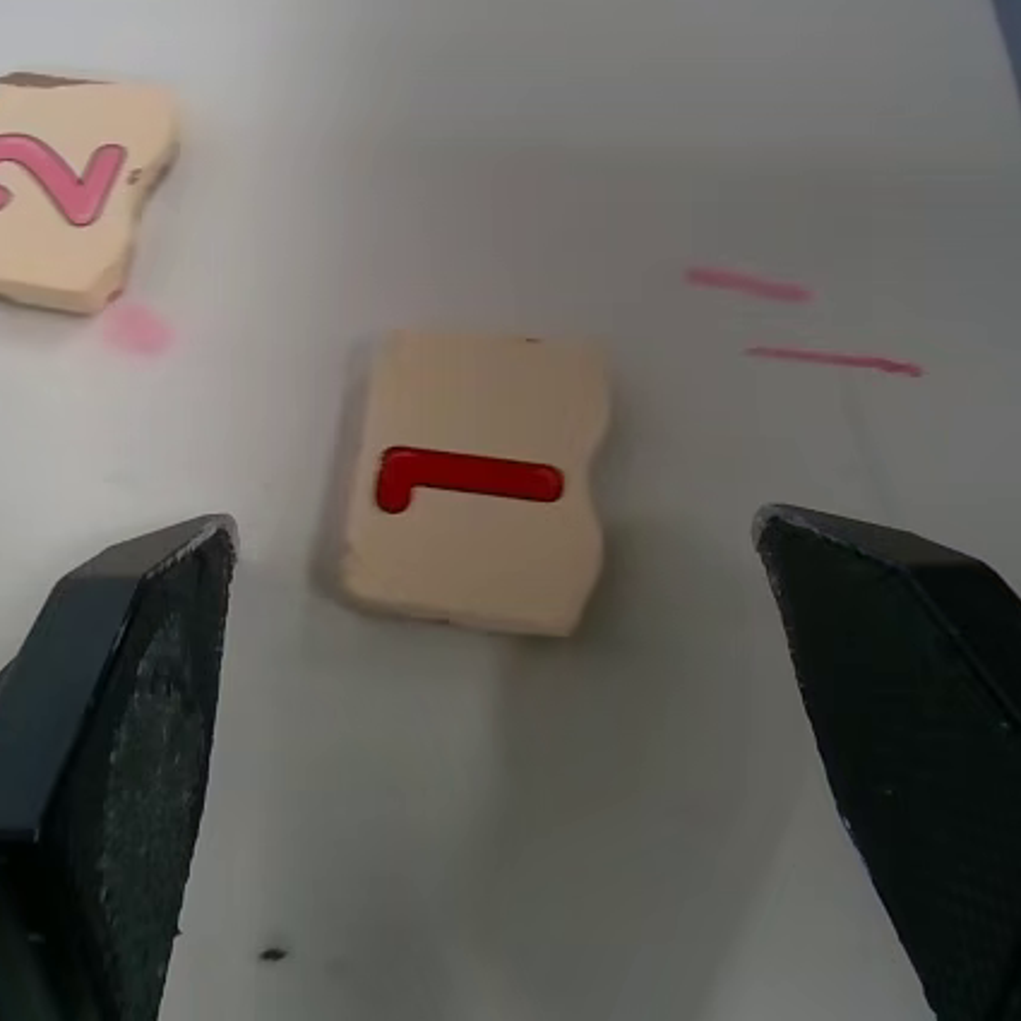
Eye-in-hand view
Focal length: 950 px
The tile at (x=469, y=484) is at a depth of 10.8 cm.
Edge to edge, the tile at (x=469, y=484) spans 2.7 cm.
